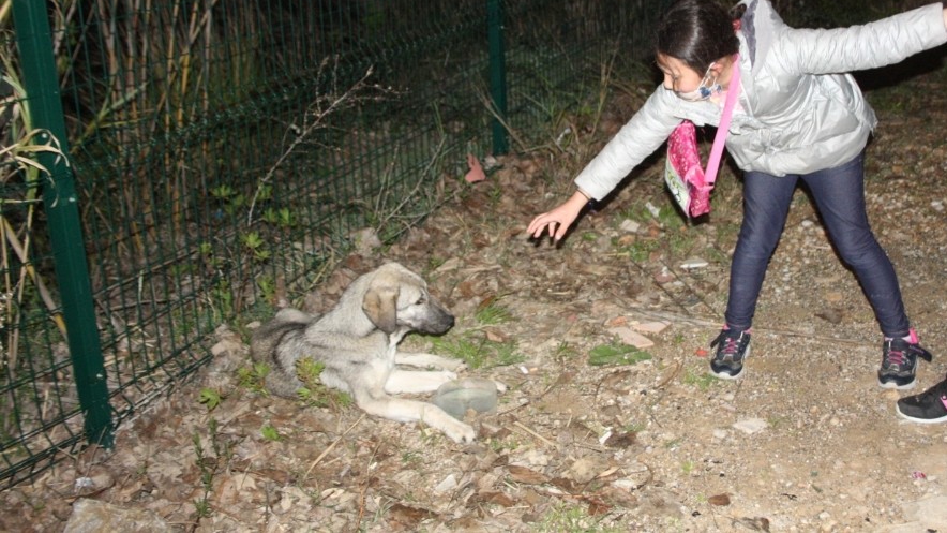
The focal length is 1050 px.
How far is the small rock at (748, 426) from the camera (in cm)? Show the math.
Edge pixels: (733, 428), (767, 424)
Actual span ≈ 14.3 cm
Span in pixels = sqrt((767 - 733)^2 + (428 - 424)^2) = 34 px
Depth = focal length * actual span / span in pixels = 1050 * 14.3 / 34 = 441.6 cm
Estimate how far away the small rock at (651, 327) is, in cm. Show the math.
Edge pixels: (630, 325), (668, 325)
Actual span ≈ 18.8 cm
Span in pixels = 668 - 630 = 38 px
Depth = focal length * actual span / span in pixels = 1050 * 18.8 / 38 = 519.5 cm
